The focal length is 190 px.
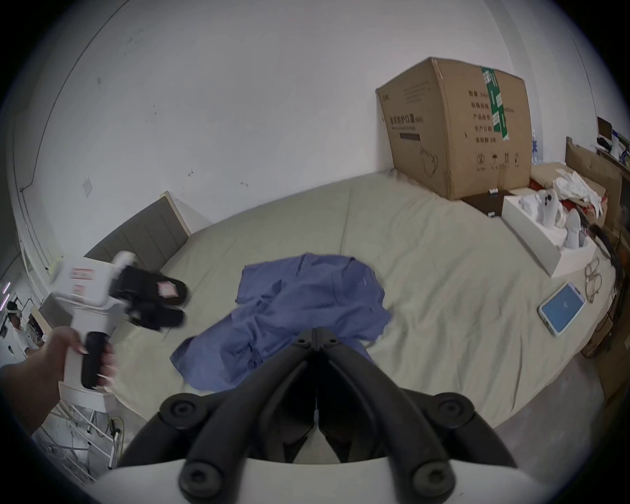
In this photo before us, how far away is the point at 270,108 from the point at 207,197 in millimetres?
698

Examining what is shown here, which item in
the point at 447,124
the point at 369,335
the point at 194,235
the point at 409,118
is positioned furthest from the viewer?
the point at 194,235

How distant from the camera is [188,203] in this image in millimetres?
1155

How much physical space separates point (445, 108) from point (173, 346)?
100.5 centimetres

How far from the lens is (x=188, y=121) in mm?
848

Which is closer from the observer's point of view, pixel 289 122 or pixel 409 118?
pixel 409 118

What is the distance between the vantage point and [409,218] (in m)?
0.52

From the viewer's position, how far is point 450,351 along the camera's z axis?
205mm

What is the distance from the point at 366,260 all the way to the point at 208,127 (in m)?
1.17

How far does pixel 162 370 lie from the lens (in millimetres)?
296

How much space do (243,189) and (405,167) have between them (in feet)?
3.13

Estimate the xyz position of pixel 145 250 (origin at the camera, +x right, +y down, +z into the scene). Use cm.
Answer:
(-96.9, -0.9, 82.7)

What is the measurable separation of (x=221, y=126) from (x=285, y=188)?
0.57 m

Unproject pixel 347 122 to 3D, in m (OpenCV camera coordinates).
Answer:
(0.180, -0.720, 0.911)

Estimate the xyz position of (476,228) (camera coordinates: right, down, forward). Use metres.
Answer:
(0.429, -0.061, 0.392)

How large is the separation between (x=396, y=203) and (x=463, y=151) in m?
0.31

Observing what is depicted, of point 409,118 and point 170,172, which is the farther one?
point 170,172

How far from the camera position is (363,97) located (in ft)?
2.70

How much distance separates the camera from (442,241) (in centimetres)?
39.8

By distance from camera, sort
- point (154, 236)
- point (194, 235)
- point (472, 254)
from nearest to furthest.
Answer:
point (472, 254) → point (154, 236) → point (194, 235)

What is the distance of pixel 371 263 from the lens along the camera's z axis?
41.8 centimetres

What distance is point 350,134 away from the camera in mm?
948

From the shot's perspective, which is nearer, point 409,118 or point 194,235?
point 409,118
